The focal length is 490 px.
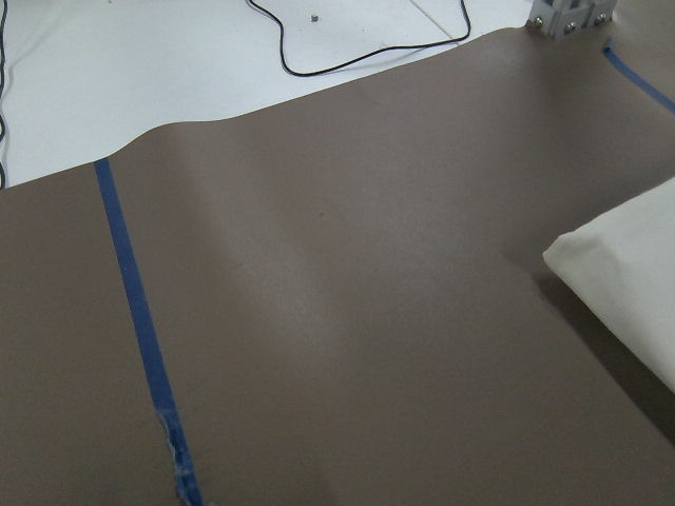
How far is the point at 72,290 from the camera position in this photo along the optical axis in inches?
11.23

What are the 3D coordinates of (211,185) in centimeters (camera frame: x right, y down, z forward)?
(-8.5, -4.7, 32.9)

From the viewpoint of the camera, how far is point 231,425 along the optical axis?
239 millimetres

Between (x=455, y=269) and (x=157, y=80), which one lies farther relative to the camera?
(x=157, y=80)

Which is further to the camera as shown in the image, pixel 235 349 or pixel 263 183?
pixel 263 183

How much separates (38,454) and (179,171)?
7.40 inches

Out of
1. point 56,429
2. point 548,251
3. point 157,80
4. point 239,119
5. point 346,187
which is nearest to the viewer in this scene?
point 56,429

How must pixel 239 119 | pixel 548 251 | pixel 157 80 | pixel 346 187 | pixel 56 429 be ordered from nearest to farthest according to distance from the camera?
1. pixel 56 429
2. pixel 548 251
3. pixel 346 187
4. pixel 239 119
5. pixel 157 80

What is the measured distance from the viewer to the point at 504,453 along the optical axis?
228 mm

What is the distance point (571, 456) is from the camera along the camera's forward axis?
0.743ft

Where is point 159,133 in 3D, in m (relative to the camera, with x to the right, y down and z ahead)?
(-0.129, -0.089, 0.355)

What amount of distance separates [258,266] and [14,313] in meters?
0.14

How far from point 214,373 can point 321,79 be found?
1.348 ft

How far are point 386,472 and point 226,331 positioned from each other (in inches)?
4.34

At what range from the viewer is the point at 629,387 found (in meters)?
0.24

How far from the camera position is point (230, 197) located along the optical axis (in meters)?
0.32

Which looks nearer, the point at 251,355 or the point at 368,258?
the point at 251,355

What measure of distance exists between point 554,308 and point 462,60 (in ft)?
0.75

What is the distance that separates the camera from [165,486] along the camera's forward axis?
0.22m

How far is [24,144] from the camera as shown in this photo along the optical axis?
1.681ft

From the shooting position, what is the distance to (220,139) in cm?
35.4

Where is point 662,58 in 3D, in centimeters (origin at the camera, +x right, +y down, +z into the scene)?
(26.5, -16.1, 39.7)

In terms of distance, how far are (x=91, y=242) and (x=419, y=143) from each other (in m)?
0.23
